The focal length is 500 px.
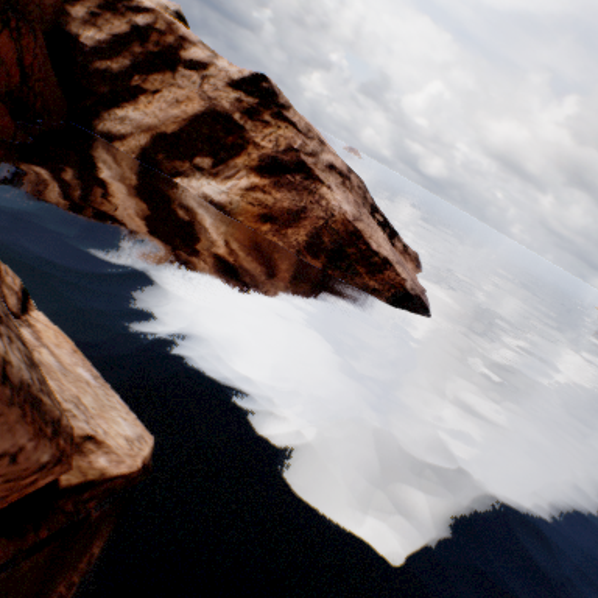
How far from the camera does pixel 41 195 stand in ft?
79.9

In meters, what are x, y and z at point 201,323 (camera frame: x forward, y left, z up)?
(20.29, 3.63, -0.95)

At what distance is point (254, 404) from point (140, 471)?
24.8 ft

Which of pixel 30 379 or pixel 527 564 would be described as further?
pixel 527 564

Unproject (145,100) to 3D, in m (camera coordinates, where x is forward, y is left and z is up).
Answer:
(39.26, 11.00, 14.73)

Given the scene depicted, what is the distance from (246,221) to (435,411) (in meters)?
19.8

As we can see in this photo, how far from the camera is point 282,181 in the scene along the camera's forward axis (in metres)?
37.0

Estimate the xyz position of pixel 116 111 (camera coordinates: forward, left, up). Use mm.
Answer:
(39102, 13006, 13748)

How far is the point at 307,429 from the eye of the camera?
1689 cm

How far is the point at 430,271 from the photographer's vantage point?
5680cm

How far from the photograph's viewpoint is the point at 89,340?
16.1 meters

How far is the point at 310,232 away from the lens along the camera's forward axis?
118ft

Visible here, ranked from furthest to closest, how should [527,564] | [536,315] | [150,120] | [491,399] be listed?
[536,315] → [150,120] → [491,399] → [527,564]

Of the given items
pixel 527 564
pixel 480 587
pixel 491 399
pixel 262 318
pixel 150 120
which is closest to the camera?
pixel 480 587

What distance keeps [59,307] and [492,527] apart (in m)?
16.1

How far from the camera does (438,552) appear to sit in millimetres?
14135

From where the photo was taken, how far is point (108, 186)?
97.9ft

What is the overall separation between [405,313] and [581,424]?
46.9ft

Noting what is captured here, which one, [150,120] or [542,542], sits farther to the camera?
[150,120]

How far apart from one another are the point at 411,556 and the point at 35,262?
618 inches

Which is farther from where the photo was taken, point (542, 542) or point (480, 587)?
point (542, 542)

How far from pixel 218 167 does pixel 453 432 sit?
84.4 feet

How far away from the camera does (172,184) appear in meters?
36.6
